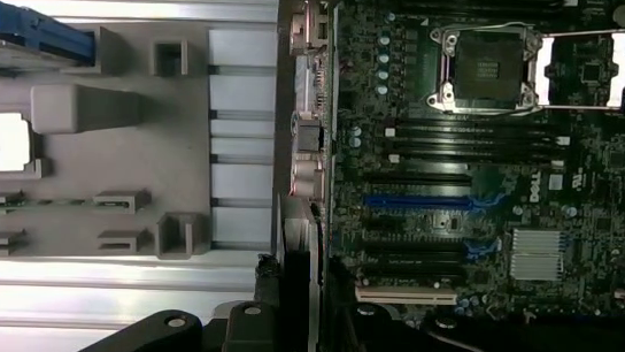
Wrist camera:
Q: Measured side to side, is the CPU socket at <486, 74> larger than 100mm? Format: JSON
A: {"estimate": false}
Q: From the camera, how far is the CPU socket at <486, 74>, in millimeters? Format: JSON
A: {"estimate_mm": 385}
